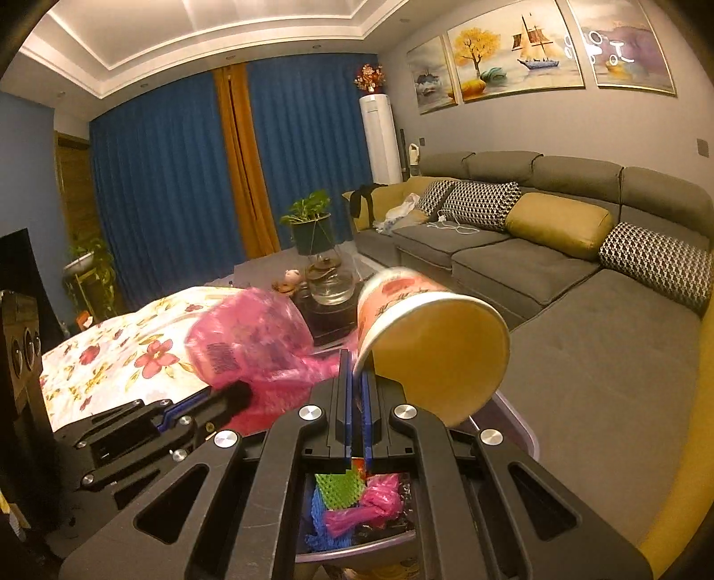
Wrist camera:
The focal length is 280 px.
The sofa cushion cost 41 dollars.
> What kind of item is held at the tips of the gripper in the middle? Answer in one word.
Cup
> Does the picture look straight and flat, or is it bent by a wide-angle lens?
Bent by a wide-angle lens
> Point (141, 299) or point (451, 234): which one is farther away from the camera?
Point (141, 299).
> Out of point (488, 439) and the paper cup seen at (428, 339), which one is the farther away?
The paper cup seen at (428, 339).
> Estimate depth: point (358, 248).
2.68 m.
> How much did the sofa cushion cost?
41 dollars
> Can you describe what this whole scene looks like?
This is a living room with a large grey sectional sofa, patterned and mustard cushions, and blue curtains with an orange panel. Framed paintings hang on the wall, and a table with a floral cloth stands to the left. In the foreground, black gripper arms reach over a bin with colourful rubbish in it.
